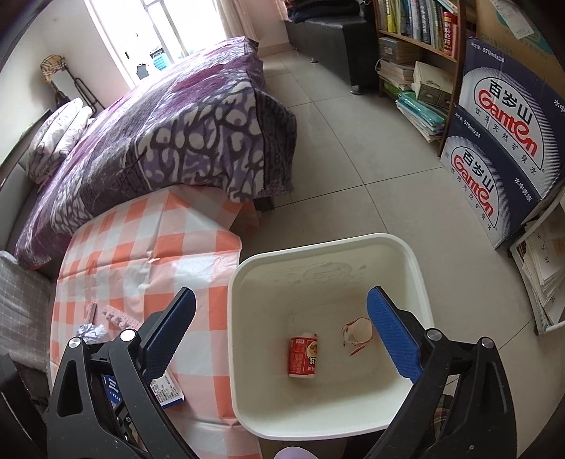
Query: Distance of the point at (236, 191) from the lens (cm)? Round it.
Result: ~41 centimeters
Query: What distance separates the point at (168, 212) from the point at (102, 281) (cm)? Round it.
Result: ~20 centimeters
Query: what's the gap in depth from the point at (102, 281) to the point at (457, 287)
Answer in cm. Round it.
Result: ~9 centimeters
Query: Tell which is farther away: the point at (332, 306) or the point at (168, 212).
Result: the point at (332, 306)
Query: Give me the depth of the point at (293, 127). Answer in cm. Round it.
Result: ~41 centimeters
